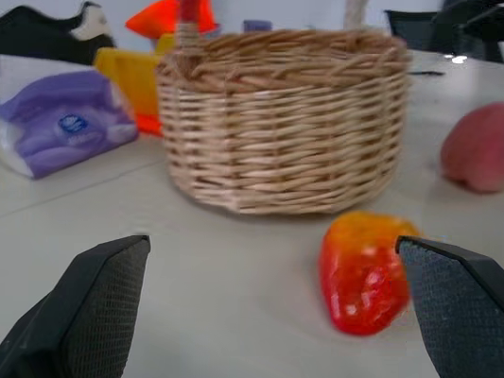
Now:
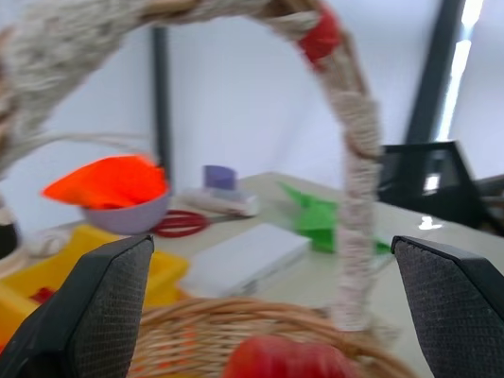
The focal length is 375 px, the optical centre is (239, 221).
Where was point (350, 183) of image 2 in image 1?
out of view
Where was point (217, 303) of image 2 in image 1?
[272, 36]
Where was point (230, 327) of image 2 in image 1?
[280, 53]
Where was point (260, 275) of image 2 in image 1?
hidden
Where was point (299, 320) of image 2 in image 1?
[323, 38]
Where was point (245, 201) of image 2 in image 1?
hidden
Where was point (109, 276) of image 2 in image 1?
on the gripper
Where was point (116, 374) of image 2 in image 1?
on the gripper
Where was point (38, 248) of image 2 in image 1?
hidden
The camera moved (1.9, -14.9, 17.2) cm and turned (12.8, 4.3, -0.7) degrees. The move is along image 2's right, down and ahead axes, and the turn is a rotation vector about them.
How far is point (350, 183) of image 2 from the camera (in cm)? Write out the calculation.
Match in image 1: out of view, so can't triangulate
Depth ≈ 16.9 cm
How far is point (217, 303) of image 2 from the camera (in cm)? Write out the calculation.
Match in image 1: (272, 36)
Lens distortion: small
Without the rotation = (272, 36) rotated by (-12.8, -4.3, 0.7) degrees = (244, 132)
Disparity in y = 132 - 303 = -171 px
Pixels from centre = 132 - 221 = -89 px
Depth = (focal length × move down - pixels from centre × move ahead) / disparity = (375 × (-14.9) - (-89) × 17.2) / (-171) = (-5587.5 - (-1530.8)) / (-171) = -4056.7 / (-171) = 23.7 cm
